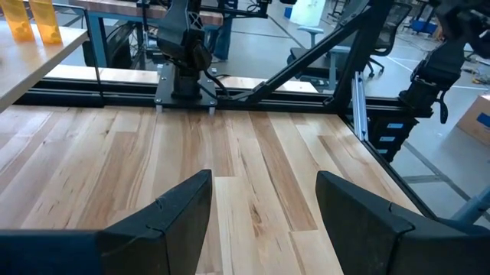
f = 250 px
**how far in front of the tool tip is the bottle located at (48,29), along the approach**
0.262 metres.

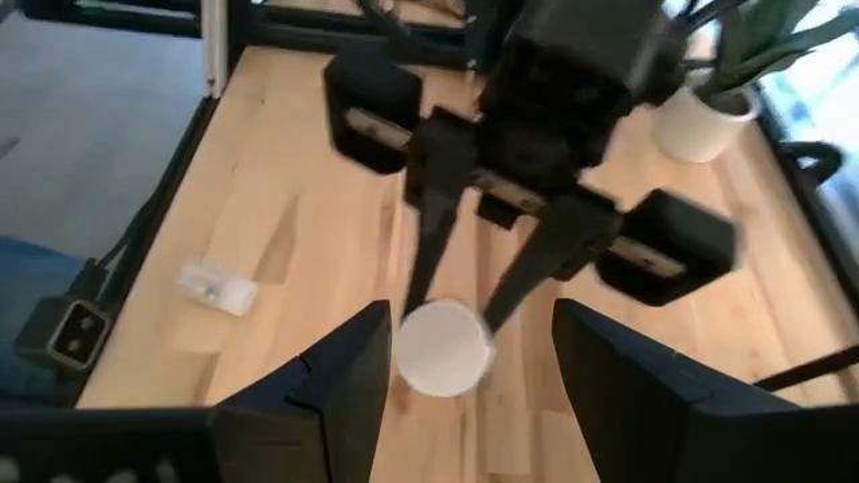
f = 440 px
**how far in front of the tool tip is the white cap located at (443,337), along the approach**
0.014 metres.

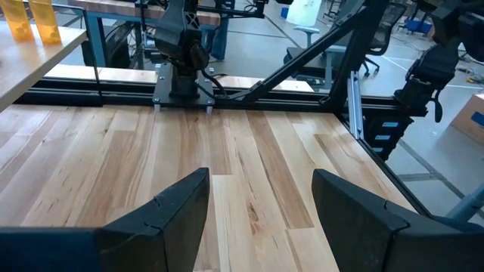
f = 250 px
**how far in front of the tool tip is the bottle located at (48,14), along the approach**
0.259 metres.

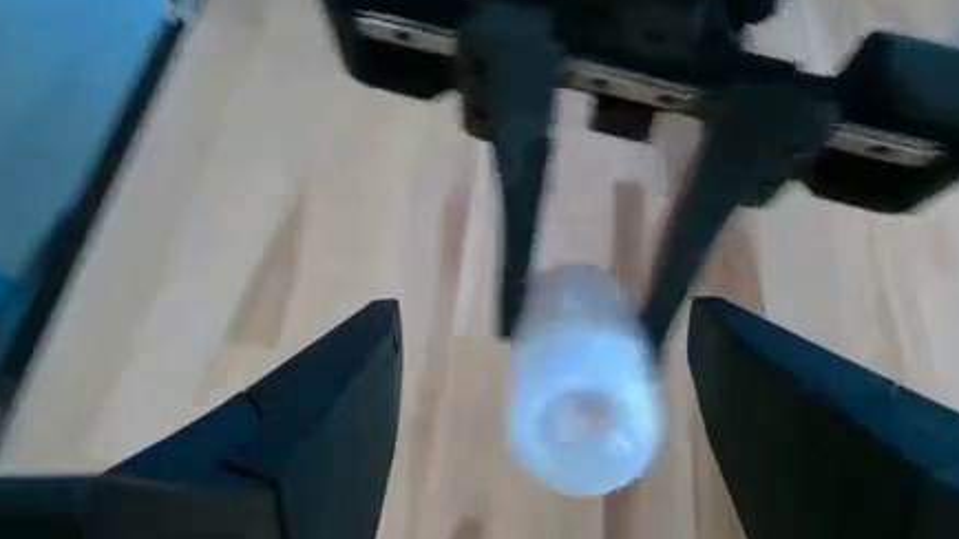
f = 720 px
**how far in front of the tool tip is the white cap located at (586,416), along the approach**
0.031 metres.

